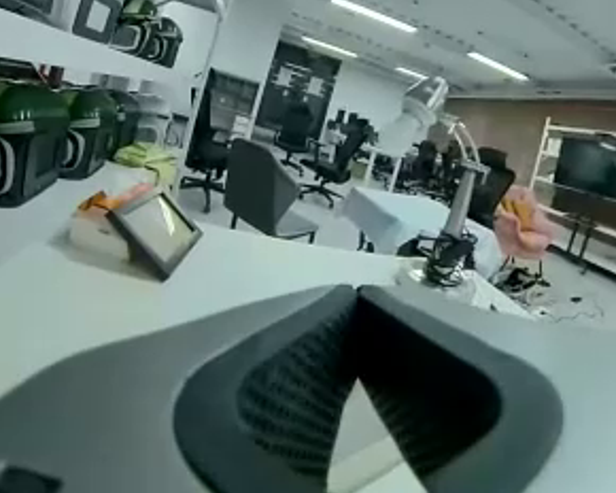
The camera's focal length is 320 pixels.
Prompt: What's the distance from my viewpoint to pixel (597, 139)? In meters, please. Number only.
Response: 3.17

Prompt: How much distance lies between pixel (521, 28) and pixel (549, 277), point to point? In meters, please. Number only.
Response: 3.08

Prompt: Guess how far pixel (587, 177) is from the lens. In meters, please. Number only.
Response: 3.37

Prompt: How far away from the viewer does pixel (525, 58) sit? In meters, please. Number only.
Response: 3.52

